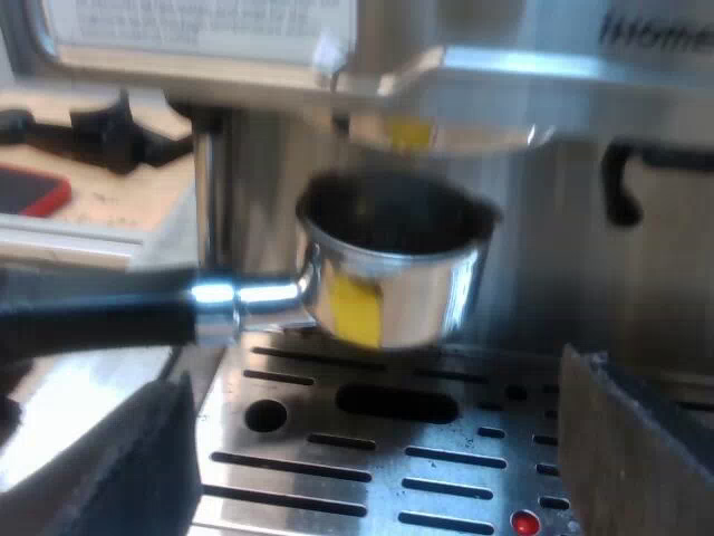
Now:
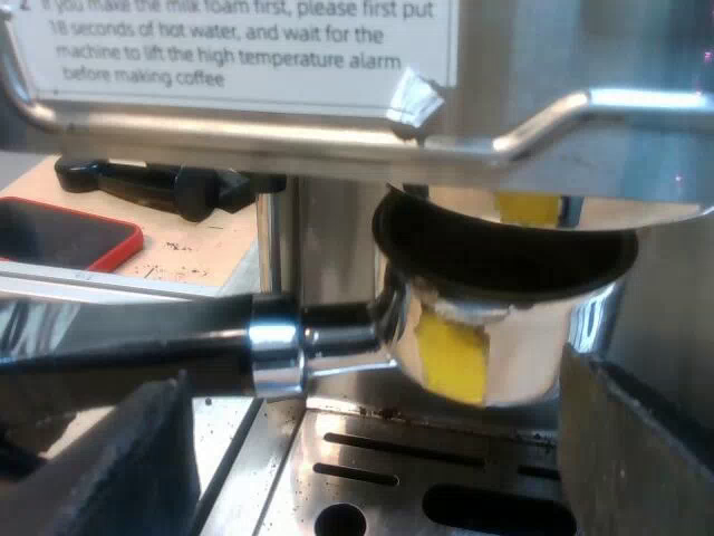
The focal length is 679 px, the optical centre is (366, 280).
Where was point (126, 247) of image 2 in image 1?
[55, 197]
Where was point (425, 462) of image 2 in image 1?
[337, 368]
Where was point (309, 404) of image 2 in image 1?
hidden
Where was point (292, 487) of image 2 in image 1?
[224, 388]
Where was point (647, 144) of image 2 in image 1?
[481, 84]
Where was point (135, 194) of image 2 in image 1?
[63, 149]
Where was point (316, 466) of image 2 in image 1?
[244, 372]
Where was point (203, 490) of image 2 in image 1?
hidden
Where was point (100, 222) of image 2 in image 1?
[28, 173]
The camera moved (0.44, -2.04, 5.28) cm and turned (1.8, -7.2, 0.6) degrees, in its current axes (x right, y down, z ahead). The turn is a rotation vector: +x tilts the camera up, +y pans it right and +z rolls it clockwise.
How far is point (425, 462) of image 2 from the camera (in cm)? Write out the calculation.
In image 1: (337, 368)
Lens distortion: small
Without the rotation = (337, 368) rotated by (-1.8, 7.2, -0.6) degrees = (424, 390)
Parallax in y = 390 - 462 = -72 px
Pixels from centre = 390 - 280 = 110 px
Depth = (focal length · move down - pixels from centre · move ahead) / parallax = (679 · (-2.04) - 110 · 5.28) / (-72) = (-1385.16 - 580.8) / (-72) = -1965.96 / (-72) = 27.3 cm
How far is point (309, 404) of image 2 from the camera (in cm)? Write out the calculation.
In image 1: hidden, so can't triangulate
Depth by eye ≈ 30.2 cm
